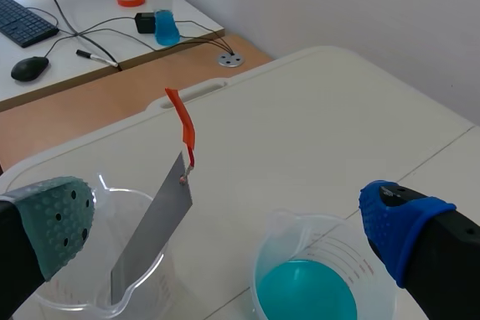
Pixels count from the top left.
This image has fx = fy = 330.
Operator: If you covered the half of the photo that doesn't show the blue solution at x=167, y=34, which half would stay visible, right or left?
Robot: left
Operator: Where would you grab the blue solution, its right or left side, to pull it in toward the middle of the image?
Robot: right
